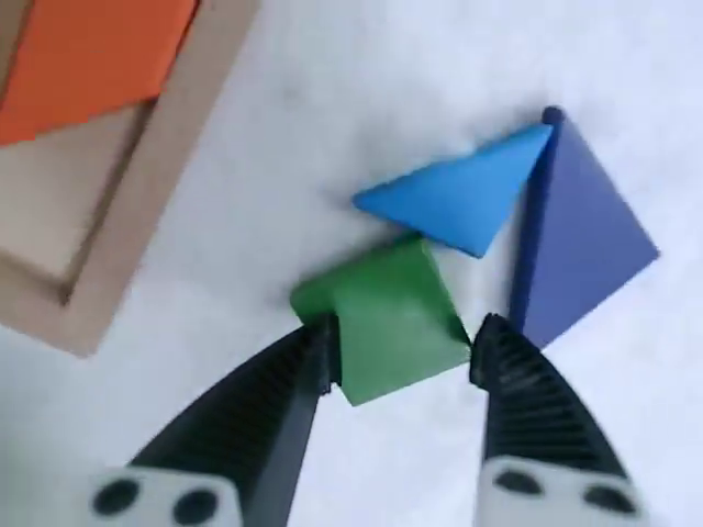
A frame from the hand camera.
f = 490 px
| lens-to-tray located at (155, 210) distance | 10.3 cm |
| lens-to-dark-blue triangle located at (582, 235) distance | 11.9 cm |
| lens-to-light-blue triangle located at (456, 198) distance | 10.8 cm |
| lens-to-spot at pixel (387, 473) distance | 14.2 cm |
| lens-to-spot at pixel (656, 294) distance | 13.5 cm |
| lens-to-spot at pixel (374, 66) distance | 10.8 cm |
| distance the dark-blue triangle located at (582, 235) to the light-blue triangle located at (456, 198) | 3.4 cm |
